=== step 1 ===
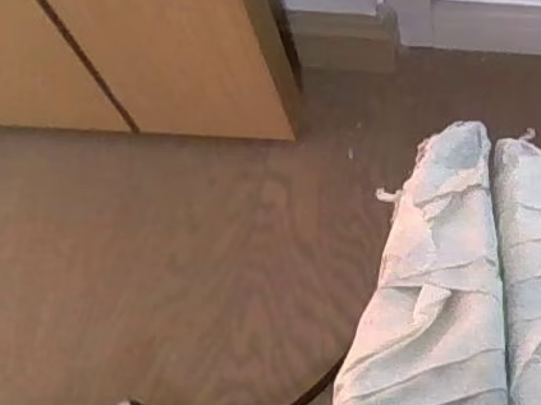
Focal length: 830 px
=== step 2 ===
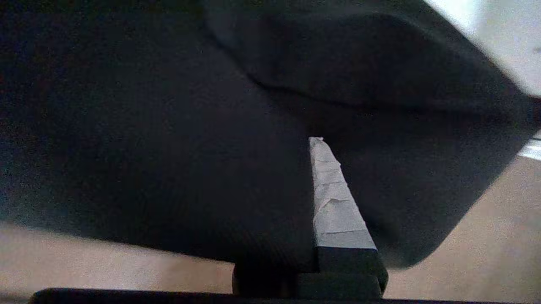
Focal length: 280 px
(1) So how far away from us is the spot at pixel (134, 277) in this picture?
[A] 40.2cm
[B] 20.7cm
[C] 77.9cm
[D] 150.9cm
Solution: [A] 40.2cm
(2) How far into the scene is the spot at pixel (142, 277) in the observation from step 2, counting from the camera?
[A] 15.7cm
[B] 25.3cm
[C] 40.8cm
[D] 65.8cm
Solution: [C] 40.8cm
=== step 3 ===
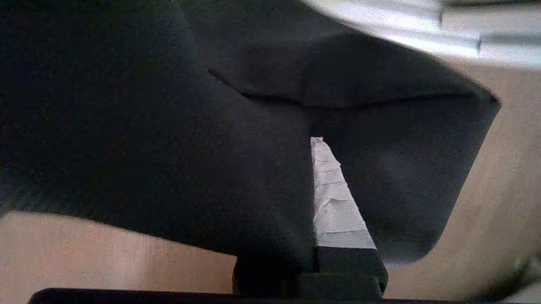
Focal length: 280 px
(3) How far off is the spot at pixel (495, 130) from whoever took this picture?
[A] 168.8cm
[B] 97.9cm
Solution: [B] 97.9cm
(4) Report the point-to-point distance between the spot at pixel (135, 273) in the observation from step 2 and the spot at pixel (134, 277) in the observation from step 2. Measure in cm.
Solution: 0.7cm
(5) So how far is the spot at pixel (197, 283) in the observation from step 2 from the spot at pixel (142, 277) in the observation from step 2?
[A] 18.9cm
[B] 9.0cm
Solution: [B] 9.0cm
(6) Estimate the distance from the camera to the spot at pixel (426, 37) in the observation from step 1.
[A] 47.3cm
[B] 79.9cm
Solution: [B] 79.9cm
